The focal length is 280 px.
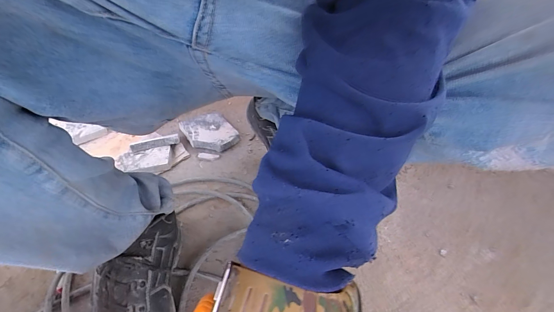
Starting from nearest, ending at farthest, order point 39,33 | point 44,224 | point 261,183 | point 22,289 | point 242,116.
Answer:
point 261,183
point 39,33
point 44,224
point 22,289
point 242,116

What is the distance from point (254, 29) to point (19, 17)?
138mm

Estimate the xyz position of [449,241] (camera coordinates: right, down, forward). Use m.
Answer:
(0.290, 0.144, 0.463)

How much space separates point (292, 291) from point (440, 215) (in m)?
0.497

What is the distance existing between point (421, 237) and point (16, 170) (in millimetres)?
533

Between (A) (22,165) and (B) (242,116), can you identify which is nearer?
(A) (22,165)

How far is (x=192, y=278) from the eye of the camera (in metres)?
0.430

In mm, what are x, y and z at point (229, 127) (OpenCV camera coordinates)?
(-126, -75, 728)

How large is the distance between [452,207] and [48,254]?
602 mm

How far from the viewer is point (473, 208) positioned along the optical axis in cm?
50.5

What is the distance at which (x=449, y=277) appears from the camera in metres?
0.420

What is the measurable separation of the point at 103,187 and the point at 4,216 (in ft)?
0.300

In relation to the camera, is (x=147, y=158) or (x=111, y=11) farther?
(x=147, y=158)

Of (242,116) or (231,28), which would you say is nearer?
(231,28)

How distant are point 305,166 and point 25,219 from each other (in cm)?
22.9

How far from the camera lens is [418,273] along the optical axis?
1.419 ft

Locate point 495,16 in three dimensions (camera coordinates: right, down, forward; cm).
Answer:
(13.9, -8.9, 17.5)

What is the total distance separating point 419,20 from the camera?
0.458ft

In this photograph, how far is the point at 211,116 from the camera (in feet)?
2.590

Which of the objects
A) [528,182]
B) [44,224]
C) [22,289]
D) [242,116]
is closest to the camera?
[44,224]

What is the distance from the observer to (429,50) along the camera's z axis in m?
0.143

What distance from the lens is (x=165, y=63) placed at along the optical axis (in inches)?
9.96

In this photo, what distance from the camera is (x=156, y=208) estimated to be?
1.152 feet
